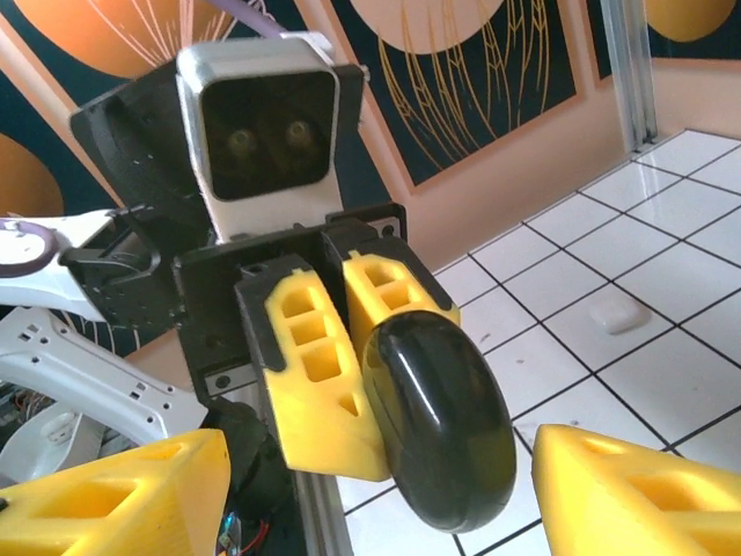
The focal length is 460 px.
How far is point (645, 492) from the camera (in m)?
0.069
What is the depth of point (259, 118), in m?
0.132
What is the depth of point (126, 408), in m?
0.409
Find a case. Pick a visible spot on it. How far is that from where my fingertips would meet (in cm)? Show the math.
Where the fingertips would meet: at (380, 451), depth: about 9.3 cm
Case: at (446, 423), depth: about 9.0 cm
Forward = object depth - fingertip depth = 9.0 - 9.3 = -0.3 cm
Right of the fingertips: about 1.3 cm
Down from the fingertips: about -0.7 cm
Straight-line distance = sqrt(forward^2 + right^2 + down^2) = sqrt((-0.3)^2 + 1.3^2 + (-0.7)^2) = 1.5 cm
